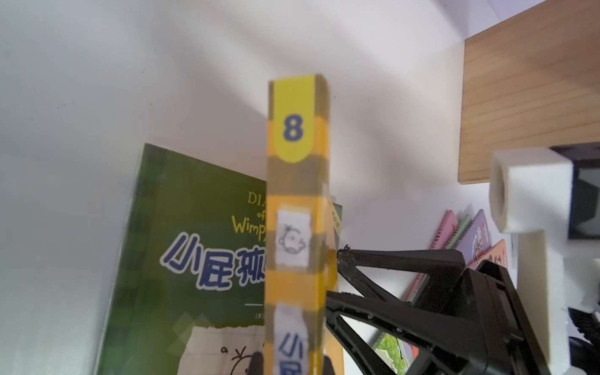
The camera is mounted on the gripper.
Between the spot at pixel (321, 345) and the spot at pixel (529, 33), which is nearer the lens?
[1] the spot at pixel (321, 345)
[2] the spot at pixel (529, 33)
Answer:
[1]
Does the spot at pixel (249, 293) fall at a range of less than 10 cm from the camera?
[1] Yes
[2] No
Answer:
[2]
Estimate the distance from the camera to the spot at pixel (537, 313).
[1] 14.2 cm
[2] 6.6 cm
Answer:
[1]
Estimate how far the spot at pixel (537, 313) lies from the spot at pixel (529, 33) in the physical scene.
[1] 106.3 cm
[2] 62.6 cm
[3] 36.9 cm
Answer:
[3]
